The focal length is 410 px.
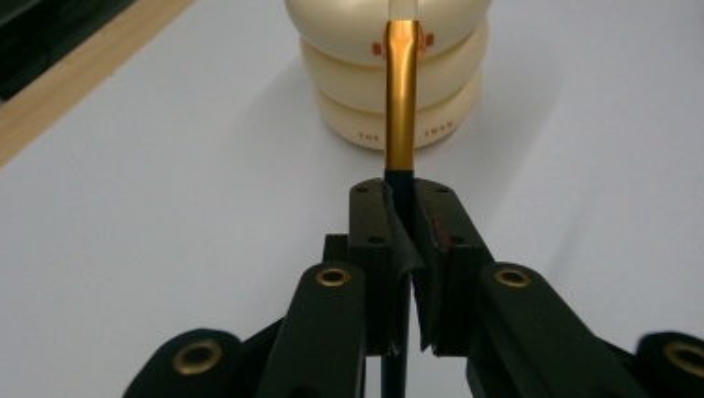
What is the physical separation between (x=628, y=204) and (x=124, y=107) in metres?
0.34

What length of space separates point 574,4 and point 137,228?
0.34 metres

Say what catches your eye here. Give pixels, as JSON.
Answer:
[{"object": "pen", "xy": [402, 90]}]

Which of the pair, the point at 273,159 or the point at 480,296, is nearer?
the point at 480,296

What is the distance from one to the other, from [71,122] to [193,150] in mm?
110

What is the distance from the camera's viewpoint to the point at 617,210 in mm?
209

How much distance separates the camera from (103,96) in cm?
31.2

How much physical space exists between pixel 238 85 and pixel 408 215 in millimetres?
233

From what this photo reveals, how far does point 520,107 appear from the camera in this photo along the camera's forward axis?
25.1 cm

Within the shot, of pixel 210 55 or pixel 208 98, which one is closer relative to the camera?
pixel 208 98

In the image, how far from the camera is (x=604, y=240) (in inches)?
7.93

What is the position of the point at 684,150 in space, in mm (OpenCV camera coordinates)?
(185, -27, 220)

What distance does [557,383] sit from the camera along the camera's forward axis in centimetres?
4.9

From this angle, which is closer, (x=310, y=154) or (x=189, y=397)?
(x=189, y=397)

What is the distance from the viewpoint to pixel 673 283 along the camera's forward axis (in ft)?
0.61

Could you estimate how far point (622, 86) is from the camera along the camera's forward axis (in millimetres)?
248

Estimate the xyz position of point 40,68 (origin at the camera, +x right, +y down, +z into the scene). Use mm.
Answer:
(-1190, -500, 1550)

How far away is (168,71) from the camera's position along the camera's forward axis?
316 millimetres
